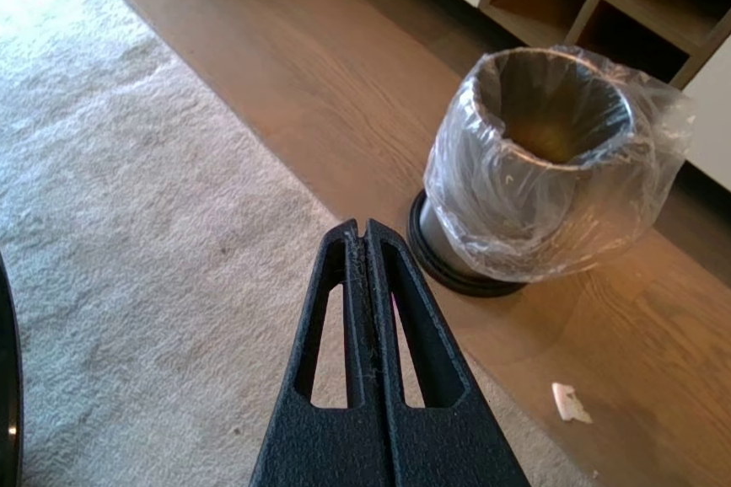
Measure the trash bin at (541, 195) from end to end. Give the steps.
Physical size ≈ 35.7 cm
Endpoints: (504, 293), (596, 55)
Size in pixels = √((596 − 504)² + (293 − 55)²) = 255 px
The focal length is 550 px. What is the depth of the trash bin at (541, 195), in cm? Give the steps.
Depth = focal length × physical size ÷ size in pixels = 550 × 35.7 ÷ 255 = 77.0 cm
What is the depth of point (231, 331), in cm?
82.1
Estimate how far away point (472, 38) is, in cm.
117.7
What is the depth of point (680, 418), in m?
0.794
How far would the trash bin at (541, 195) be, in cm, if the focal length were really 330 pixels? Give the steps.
Depth = focal length × physical size ÷ size in pixels = 330 × 35.7 ÷ 255 = 46.2 cm
